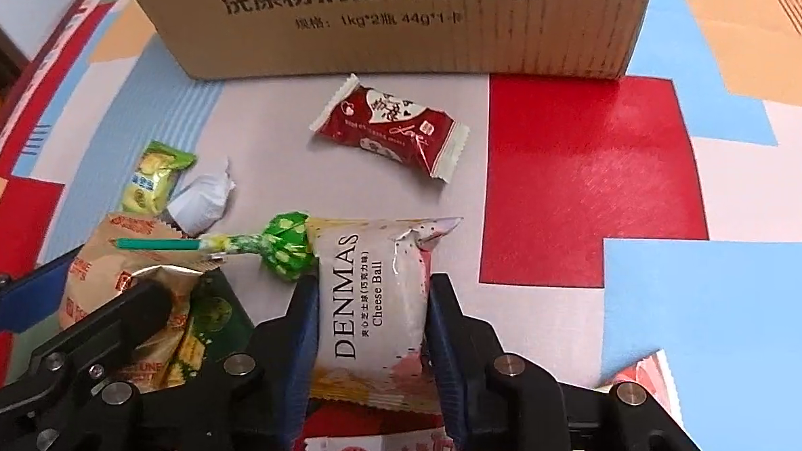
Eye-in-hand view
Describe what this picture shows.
A black gripper is around a packaged snack labeled DENMAS, with other wrapped sweets and snacks nearby on a colorful patchwork cloth.
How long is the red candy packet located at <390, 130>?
About 59 mm
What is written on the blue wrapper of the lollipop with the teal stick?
The lollipop's wrapper is green, not blue, and no writing on it can be made out.
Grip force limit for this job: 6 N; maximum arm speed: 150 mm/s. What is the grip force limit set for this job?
The grip force limit is 6 N.
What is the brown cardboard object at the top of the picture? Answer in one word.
Box
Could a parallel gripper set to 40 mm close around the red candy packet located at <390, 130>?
Yes
